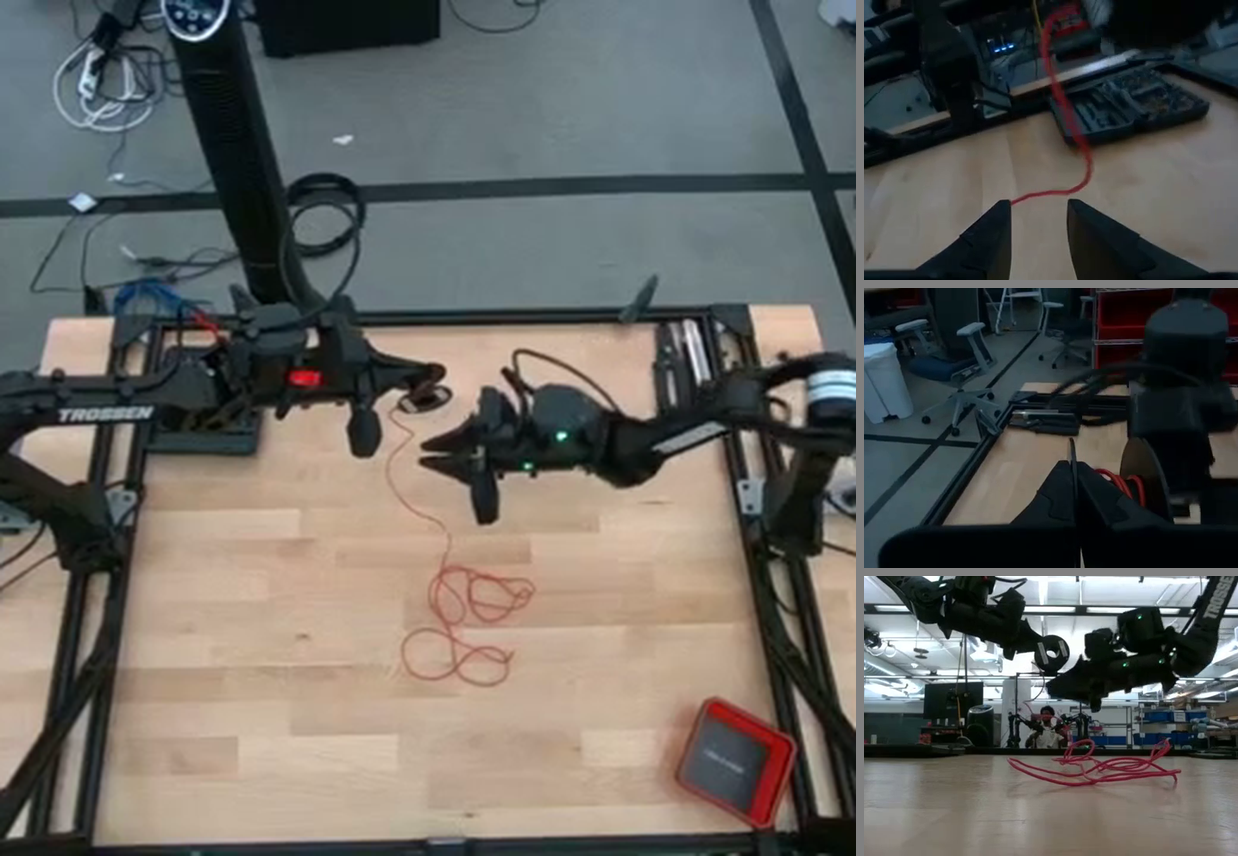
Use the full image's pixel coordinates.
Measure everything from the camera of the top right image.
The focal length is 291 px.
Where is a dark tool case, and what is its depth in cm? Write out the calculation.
Position in the image: (1126, 102)
Edges: (1076, 117), (1183, 89)
Size in pixels = √((1183 − 1076)² + (117 − 89)²) = 111 px
Real size ≈ 14.7 cm
Distance = focal length × real size / size in pixels = 291 × 14.7 / 111 = 38.5 cm
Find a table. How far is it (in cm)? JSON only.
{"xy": [1037, 223], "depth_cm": 28.7}
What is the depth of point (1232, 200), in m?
0.244
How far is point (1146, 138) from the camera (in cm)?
35.6
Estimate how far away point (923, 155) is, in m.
0.503
